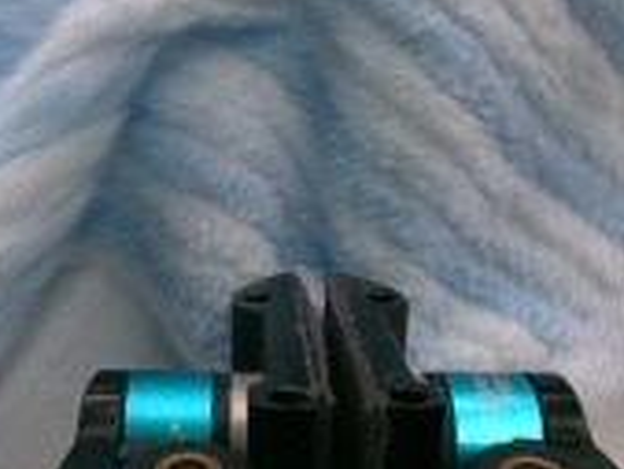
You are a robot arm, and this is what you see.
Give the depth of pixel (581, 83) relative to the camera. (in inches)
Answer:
6.3 in
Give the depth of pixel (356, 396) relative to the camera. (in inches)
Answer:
3.3 in
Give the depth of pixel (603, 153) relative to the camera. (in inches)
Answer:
6.2 in
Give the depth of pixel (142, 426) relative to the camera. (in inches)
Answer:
3.2 in
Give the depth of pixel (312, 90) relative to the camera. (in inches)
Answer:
6.2 in
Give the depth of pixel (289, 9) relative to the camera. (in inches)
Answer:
6.3 in
